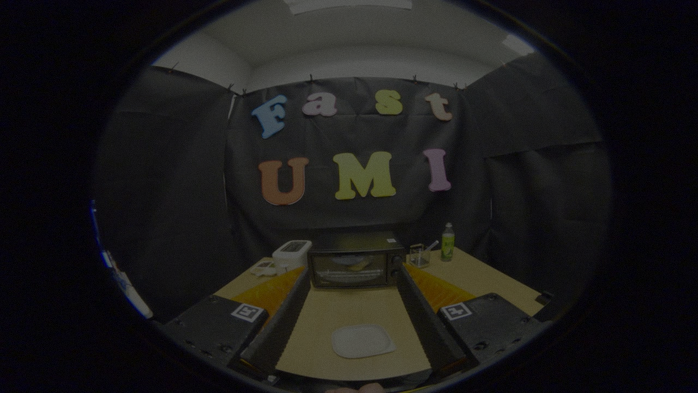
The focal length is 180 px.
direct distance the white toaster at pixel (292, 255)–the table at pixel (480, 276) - 29.0 in.
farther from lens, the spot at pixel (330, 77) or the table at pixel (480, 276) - The spot at pixel (330, 77).
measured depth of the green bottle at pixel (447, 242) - 27.7 in.
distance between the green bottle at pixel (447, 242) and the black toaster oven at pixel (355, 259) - 17.6 in.
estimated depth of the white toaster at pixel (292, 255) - 23.1 in.
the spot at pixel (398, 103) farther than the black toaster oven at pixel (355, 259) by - 18.1 in.
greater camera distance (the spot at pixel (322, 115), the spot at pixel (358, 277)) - The spot at pixel (322, 115).
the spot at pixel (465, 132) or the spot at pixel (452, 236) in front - The spot at pixel (452, 236).
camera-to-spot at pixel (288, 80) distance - 39.3 in.
